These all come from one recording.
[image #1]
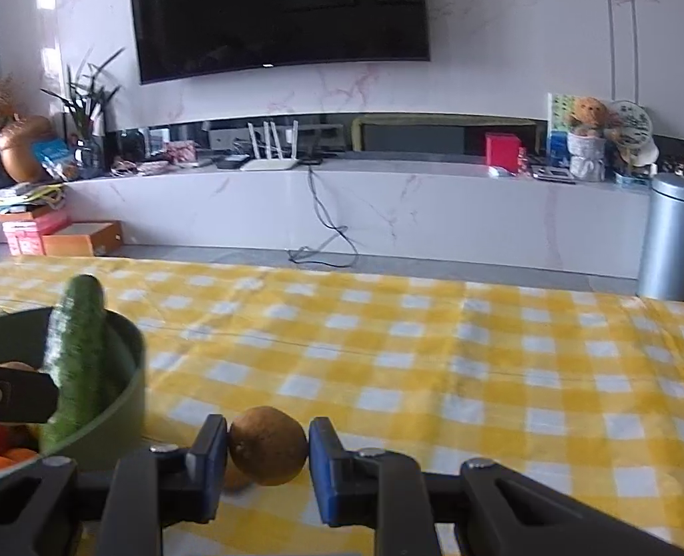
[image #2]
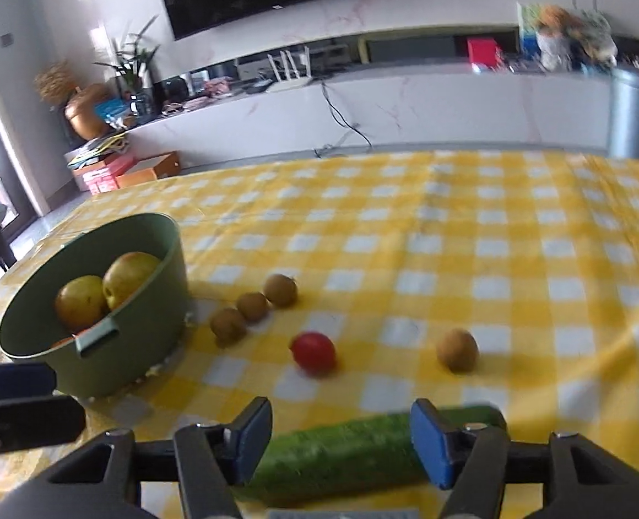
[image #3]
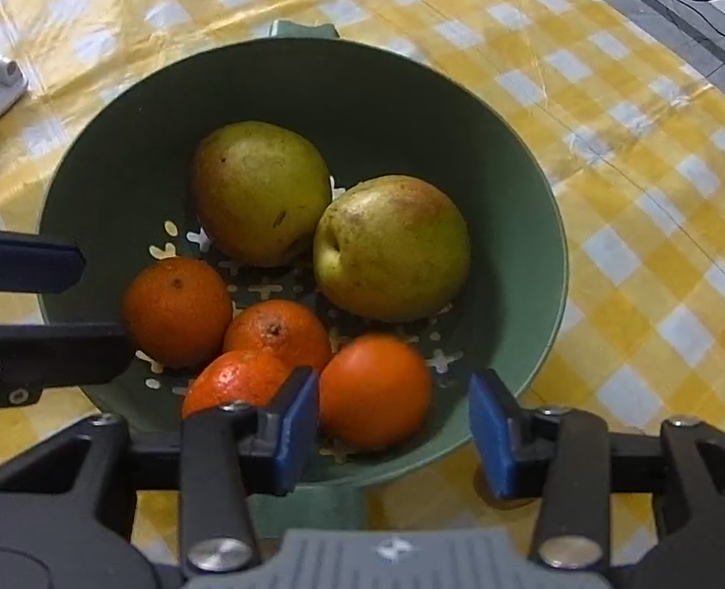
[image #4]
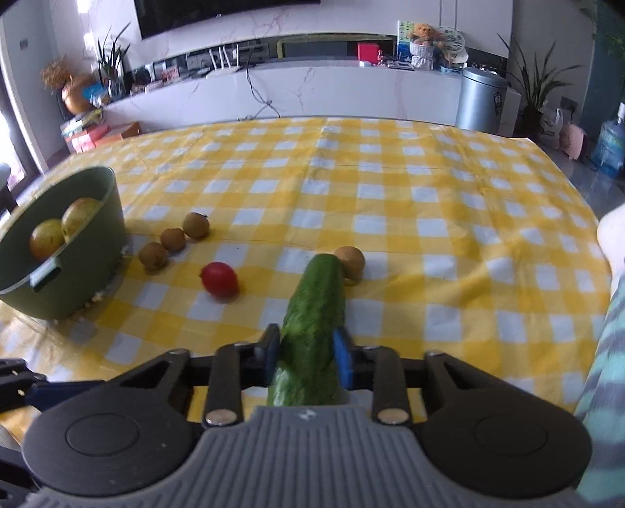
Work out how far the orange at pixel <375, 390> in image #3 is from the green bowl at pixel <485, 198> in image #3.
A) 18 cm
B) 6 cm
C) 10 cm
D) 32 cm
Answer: C
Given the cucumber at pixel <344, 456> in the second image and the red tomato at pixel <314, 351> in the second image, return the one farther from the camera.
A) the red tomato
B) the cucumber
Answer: A
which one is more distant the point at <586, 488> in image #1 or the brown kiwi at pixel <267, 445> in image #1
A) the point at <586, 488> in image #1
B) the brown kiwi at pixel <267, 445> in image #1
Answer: A
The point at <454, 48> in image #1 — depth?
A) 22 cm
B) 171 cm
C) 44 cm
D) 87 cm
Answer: B
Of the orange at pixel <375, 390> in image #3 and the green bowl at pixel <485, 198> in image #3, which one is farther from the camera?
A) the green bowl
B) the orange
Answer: A
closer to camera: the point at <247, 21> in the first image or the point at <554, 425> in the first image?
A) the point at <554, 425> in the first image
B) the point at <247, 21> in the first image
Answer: A
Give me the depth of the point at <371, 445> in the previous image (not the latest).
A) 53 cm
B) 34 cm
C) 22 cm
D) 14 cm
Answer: C
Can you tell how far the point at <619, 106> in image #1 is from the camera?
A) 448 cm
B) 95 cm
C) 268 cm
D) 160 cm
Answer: D
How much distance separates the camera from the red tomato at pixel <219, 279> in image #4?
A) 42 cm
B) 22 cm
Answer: B
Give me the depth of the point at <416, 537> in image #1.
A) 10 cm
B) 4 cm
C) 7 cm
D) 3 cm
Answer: C
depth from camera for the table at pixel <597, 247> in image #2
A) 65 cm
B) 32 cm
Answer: B
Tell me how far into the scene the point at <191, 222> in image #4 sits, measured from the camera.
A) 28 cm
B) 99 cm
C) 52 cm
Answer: A
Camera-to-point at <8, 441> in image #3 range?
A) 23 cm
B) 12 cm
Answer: A
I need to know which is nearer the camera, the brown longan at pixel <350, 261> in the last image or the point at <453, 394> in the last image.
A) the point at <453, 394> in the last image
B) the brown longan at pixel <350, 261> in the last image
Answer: A
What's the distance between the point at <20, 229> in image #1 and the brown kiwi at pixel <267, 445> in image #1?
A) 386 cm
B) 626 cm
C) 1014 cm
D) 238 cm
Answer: D
